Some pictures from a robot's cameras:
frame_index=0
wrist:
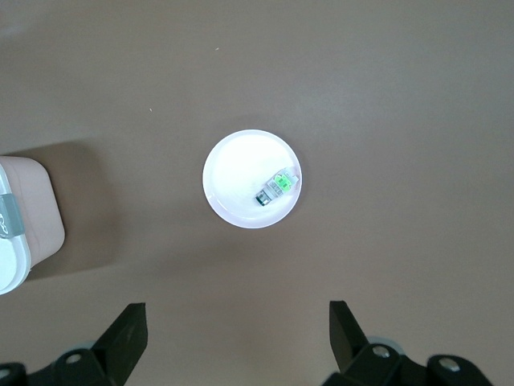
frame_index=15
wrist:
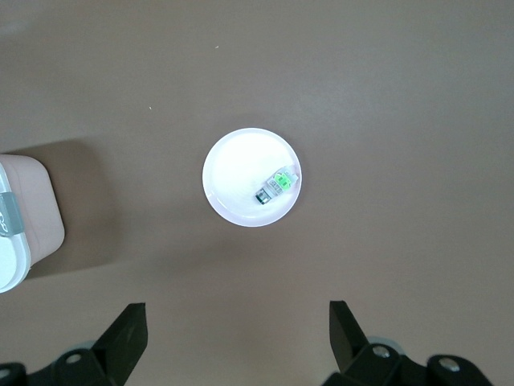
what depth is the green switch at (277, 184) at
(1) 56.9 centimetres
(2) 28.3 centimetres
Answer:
1
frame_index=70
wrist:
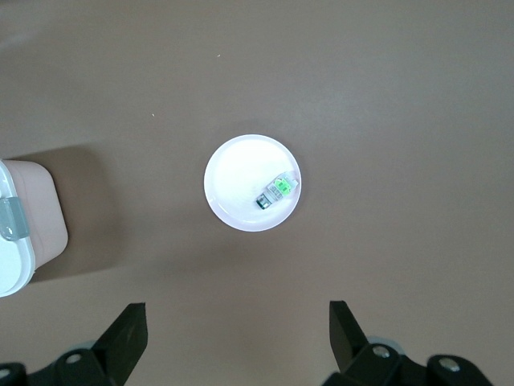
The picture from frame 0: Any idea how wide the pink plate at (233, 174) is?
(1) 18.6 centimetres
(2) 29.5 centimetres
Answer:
1
